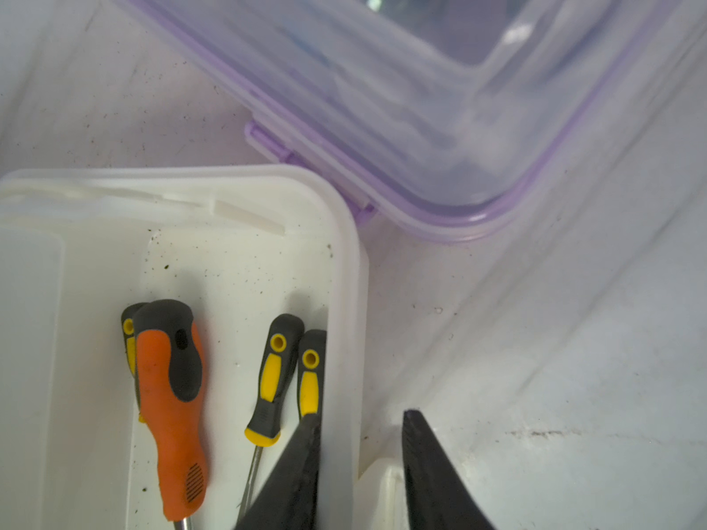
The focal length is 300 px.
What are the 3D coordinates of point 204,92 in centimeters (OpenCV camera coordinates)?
(-9.1, -9.8, 18.2)

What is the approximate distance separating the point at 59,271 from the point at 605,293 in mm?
272

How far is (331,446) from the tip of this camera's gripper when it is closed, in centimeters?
1.6

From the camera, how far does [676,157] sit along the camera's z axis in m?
0.13

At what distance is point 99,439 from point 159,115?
187mm

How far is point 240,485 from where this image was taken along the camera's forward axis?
0.17 m

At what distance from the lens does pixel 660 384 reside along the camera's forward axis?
0.13 m

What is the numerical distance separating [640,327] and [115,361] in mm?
281

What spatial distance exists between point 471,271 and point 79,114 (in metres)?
0.27

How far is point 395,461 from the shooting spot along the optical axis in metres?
0.15

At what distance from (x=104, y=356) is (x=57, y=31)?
21.6 cm

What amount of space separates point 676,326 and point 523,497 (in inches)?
3.94

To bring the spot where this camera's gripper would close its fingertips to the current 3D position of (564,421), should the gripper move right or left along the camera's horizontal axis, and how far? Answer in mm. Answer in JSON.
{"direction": "right", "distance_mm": 95}

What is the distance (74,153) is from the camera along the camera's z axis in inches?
7.99

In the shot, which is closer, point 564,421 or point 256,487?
point 564,421

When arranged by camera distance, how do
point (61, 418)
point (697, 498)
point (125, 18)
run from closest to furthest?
point (697, 498)
point (61, 418)
point (125, 18)

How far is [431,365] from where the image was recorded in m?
0.15

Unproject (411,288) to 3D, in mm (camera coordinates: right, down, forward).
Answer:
(30, 11, 153)

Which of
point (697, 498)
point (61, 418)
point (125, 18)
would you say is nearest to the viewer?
point (697, 498)

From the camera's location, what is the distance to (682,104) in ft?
0.43

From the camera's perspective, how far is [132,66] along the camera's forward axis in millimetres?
196

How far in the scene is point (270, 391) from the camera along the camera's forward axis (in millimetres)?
152

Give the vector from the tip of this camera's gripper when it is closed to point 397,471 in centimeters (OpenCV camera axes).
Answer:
(2.0, 4.8, 5.6)

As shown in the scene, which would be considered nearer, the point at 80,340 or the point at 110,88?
the point at 80,340

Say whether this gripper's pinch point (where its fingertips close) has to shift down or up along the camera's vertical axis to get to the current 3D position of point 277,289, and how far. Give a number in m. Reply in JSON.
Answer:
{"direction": "up", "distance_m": 0.037}

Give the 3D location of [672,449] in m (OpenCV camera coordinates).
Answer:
(0.140, 0.076, 0.128)

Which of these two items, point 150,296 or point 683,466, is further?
point 150,296
